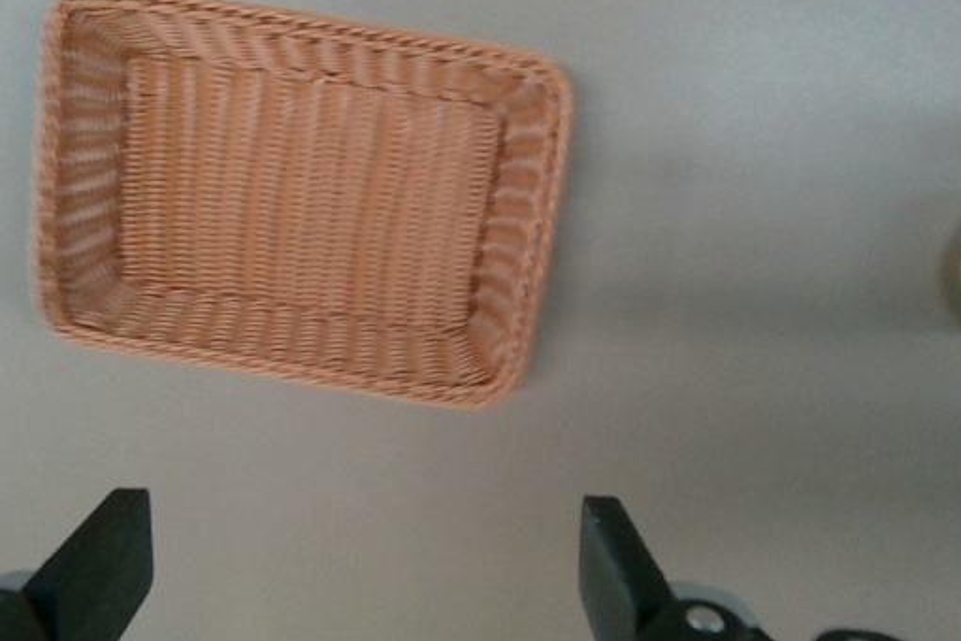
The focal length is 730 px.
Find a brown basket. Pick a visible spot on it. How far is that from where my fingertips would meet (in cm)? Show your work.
Where the fingertips would meet: at (367, 535), depth ≈ 16.4 cm
Brown basket: at (296, 195), depth ≈ 54.4 cm
Forward = object depth - fingertip depth = 54.4 - 16.4 = 38.0 cm
Right of the fingertips ≈ -7.6 cm
Down from the fingertips ≈ -11.0 cm
Straight-line distance = sqrt(forward^2 + right^2 + down^2) = sqrt(38.0^2 + (-7.6)^2 + (-11.0)^2) = 40.3 cm
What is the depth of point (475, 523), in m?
0.602
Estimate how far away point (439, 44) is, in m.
0.466
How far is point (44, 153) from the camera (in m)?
0.481
